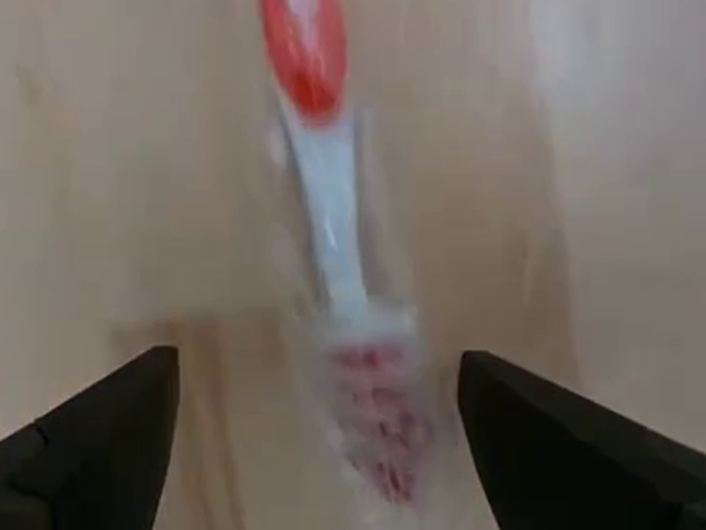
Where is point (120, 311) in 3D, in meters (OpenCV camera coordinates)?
(-0.048, 0.009, 0.119)

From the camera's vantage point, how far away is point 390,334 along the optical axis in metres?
0.118

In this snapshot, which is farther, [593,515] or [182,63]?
[182,63]

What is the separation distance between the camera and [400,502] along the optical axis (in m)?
0.123

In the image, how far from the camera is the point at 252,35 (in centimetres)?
11.1

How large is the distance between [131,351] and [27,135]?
4.9cm

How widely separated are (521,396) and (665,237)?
4.6 cm

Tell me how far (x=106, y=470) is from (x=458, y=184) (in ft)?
0.251

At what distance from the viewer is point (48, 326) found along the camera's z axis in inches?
4.74

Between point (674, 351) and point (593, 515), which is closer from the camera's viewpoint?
point (593, 515)

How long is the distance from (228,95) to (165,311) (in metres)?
0.044

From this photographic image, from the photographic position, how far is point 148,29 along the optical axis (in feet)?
0.365

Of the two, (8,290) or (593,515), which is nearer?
(593,515)

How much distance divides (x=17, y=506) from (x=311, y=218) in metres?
0.075

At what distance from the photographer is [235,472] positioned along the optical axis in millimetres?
124

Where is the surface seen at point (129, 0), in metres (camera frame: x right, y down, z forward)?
(-0.042, -0.050, 0.111)

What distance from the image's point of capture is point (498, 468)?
0.094 meters

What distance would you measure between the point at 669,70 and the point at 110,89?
0.099 metres

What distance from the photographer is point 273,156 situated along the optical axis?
0.114 metres

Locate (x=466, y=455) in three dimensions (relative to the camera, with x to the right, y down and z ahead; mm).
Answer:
(21, 37, 121)

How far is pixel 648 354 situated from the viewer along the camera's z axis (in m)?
0.117
